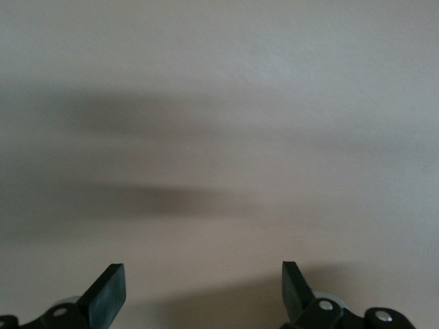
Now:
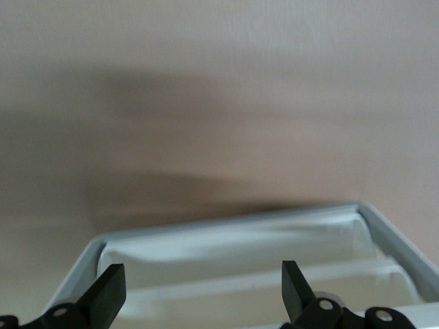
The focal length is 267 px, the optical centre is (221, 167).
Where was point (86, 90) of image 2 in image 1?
[183, 266]
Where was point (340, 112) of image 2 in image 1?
[360, 263]
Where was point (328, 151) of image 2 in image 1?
[353, 288]
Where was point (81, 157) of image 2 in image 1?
[172, 310]
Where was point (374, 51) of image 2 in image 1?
[380, 226]
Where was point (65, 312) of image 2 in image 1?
on the gripper
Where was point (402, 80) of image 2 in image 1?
[400, 241]
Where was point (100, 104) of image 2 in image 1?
[192, 274]
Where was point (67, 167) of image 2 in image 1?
[159, 317]
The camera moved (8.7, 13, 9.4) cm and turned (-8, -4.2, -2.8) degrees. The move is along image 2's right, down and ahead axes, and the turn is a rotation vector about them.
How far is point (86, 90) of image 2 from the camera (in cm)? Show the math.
Same point in image 1: (183, 266)
Lens distortion: small
Without the rotation = (183, 266) rotated by (8, 4.2, 2.8) degrees = (200, 223)
Parallax in y = 223 − 90 = 133 px
Pixels from centre = 223 − 167 = 56 px
Depth = (focal length × move down − pixels from centre × move ahead) ÷ parallax = (267 × 13 − 56 × 9.4) ÷ 133 = (3471 − 526.4) ÷ 133 = 2944.6 ÷ 133 = 22.1 cm
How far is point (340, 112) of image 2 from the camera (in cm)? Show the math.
Same point in image 1: (360, 263)
Lens distortion: small
Without the rotation = (360, 263) rotated by (8, 4.2, 2.8) degrees = (375, 233)
Parallax in y = 233 − 112 = 121 px
Pixels from centre = 233 − 167 = 66 px
Depth = (focal length × move down − pixels from centre × move ahead) ÷ parallax = (267 × 13 − 66 × 9.4) ÷ 121 = (3471 − 620.4) ÷ 121 = 2850.6 ÷ 121 = 23.6 cm
